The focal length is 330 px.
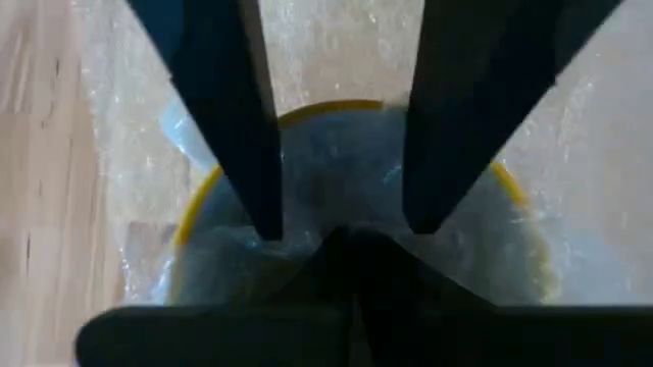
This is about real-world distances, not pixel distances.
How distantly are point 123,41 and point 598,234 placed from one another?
0.863ft

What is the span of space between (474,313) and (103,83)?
0.198m

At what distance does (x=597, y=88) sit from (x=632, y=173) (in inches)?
1.86

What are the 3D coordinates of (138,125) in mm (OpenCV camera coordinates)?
(-97, -30, 169)

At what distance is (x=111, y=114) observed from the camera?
169 mm

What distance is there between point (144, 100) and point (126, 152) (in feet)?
0.093

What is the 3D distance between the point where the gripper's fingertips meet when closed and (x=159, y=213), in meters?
0.112

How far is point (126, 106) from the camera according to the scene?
16.9 centimetres

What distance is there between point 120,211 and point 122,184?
0.046 feet

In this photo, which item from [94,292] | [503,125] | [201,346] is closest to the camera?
[201,346]

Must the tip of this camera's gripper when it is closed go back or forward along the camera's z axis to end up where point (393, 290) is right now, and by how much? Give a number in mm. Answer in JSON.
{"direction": "back", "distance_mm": 42}

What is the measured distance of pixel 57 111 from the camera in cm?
16.9

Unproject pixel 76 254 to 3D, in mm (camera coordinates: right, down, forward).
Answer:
(-128, 35, 167)

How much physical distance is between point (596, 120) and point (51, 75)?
11.13 inches

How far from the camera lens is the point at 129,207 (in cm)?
16.7

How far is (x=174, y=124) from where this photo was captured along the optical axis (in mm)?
168

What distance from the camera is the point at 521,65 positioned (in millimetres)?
50

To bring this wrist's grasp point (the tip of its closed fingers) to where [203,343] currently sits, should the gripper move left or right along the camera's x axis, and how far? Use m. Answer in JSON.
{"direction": "left", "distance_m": 0.023}

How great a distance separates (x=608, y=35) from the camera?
17.1cm

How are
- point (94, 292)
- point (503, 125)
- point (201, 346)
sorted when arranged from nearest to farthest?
point (201, 346) → point (503, 125) → point (94, 292)

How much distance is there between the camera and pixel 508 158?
167 mm

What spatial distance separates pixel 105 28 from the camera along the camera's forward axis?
0.171 m

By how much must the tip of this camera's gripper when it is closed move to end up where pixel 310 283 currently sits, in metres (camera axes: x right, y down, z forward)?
(-0.014, 0.001, -0.044)

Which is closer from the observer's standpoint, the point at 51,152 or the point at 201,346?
the point at 201,346

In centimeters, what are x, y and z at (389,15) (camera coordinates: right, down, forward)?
(3.2, -8.8, 17.1)

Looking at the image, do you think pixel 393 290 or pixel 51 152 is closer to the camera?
pixel 393 290

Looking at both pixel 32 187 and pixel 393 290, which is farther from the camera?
pixel 32 187
